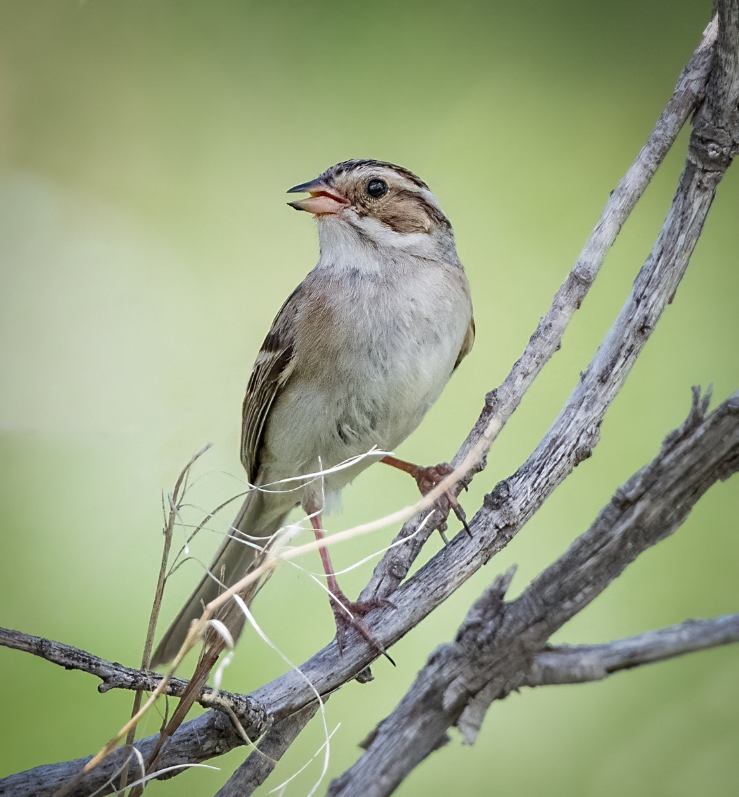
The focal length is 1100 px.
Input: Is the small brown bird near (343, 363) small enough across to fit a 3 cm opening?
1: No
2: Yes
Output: 1
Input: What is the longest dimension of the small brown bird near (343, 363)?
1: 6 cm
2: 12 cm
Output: 2
